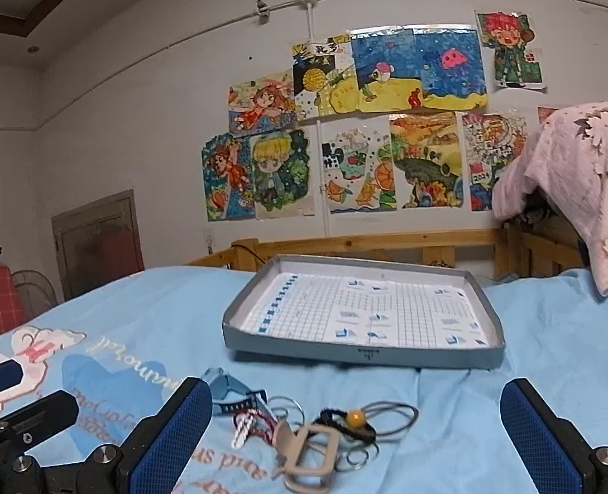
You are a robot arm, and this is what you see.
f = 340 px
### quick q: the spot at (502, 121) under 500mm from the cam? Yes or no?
No

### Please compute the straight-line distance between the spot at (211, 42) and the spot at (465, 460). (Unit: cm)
175.1cm

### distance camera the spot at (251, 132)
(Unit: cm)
139.7cm

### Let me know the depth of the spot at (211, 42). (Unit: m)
1.395m

